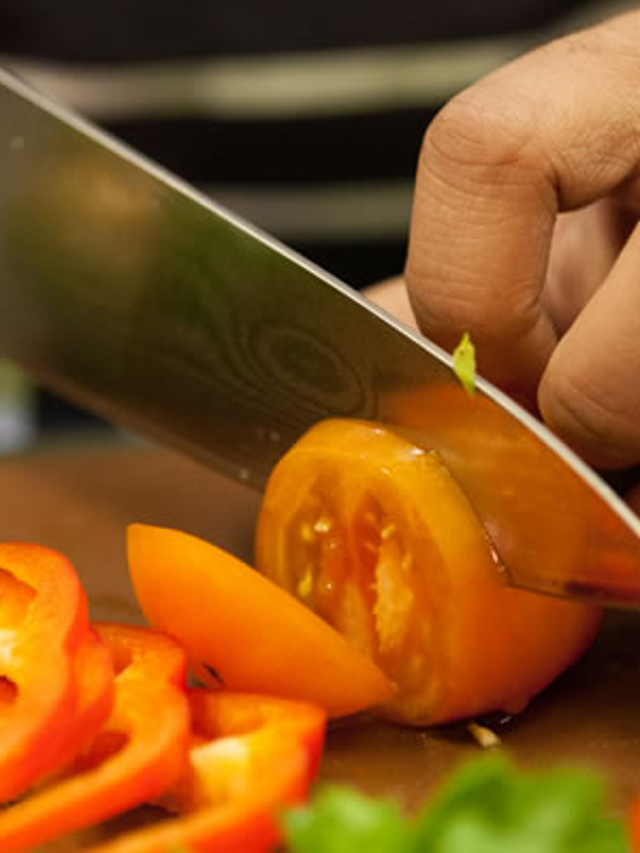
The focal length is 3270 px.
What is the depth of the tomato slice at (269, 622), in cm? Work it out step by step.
Opposite edges: (126, 528), (379, 705)
Physical size ≈ 5.0 cm
Size in pixels = sqrt((379 - 126)^2 + (705 - 528)^2) = 309 px
Distance = focal length * physical size / size in pixels = 3270 * 5.0 / 309 = 52.9 cm
